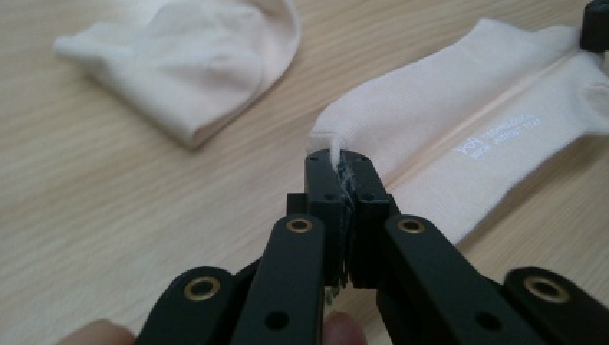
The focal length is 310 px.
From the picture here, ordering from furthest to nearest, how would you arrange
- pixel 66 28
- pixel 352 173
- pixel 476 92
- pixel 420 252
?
pixel 66 28, pixel 476 92, pixel 352 173, pixel 420 252

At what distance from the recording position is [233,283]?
0.06 meters

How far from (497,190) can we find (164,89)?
0.15 metres

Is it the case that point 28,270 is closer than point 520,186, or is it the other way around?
point 28,270

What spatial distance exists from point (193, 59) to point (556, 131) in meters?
0.18

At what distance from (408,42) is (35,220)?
8.74 inches

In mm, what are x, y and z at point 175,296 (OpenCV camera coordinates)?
(-23, 22, 56)

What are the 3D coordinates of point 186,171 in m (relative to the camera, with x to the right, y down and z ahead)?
(-0.053, 0.000, 0.140)

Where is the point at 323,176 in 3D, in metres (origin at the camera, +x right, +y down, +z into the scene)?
(0.006, 0.001, 0.092)

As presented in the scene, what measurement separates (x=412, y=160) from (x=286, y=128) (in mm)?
64

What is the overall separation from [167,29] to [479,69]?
0.16m

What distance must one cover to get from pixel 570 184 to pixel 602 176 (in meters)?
0.02

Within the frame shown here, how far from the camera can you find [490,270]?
0.444 ft

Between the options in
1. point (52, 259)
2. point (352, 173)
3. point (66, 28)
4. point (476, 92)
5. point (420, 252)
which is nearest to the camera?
point (420, 252)

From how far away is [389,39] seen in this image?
0.21 meters

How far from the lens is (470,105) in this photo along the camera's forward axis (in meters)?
0.15

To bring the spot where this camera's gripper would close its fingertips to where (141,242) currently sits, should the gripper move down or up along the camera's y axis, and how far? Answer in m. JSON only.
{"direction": "down", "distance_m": 0.020}

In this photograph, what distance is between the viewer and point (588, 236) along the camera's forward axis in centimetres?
15.0

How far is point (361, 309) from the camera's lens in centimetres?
12.1

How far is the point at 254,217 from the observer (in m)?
0.13

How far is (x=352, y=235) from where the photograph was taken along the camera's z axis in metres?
0.08

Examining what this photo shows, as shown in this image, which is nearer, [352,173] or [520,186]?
[352,173]

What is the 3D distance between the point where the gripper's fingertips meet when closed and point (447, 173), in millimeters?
48

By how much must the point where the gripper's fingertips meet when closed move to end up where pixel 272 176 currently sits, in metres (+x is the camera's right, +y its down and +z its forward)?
(-0.025, -0.006, 0.031)

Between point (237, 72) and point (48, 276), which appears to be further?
point (237, 72)

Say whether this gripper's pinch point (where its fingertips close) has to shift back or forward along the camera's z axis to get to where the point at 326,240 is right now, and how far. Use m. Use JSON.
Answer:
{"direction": "back", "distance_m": 0.032}

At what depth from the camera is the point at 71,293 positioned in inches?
4.38
